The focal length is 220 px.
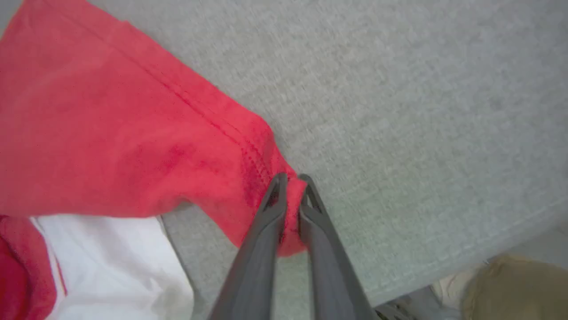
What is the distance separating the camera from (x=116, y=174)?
0.400ft

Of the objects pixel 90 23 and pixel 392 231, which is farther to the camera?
pixel 90 23

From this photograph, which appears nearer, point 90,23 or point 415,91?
point 415,91

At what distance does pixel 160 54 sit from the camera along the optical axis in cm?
14.5

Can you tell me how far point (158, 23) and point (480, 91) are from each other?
20.3 cm

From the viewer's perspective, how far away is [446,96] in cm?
11.7

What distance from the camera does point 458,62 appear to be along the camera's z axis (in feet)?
0.379

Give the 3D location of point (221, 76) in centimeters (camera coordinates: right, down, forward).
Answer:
(-4.1, -5.3, 14.0)

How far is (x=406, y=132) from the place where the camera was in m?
0.120

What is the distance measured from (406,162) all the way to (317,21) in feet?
0.316

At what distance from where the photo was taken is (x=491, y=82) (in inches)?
4.42

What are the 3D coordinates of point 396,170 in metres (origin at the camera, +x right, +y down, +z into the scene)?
(0.061, 0.006, 0.119)

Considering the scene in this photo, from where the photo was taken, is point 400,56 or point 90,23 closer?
point 400,56

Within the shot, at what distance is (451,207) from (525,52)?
3.57 inches

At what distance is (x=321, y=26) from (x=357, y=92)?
45 mm

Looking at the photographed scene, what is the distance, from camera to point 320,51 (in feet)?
0.424

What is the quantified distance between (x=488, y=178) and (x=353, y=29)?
0.110m

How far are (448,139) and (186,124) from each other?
14.8 centimetres

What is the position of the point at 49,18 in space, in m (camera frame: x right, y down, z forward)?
(-0.183, -0.109, 0.155)

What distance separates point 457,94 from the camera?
0.379 ft

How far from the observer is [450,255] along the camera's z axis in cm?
10.8
